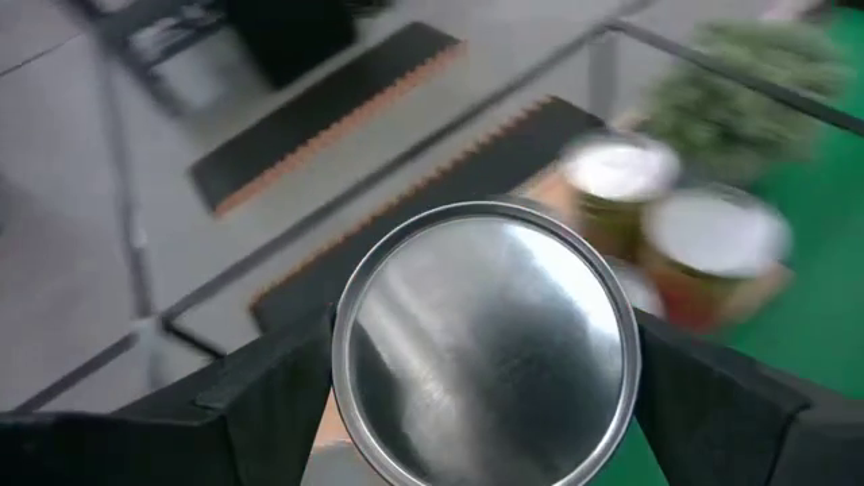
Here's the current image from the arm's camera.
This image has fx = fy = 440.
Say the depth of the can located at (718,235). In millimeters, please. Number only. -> 258
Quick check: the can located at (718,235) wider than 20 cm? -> no
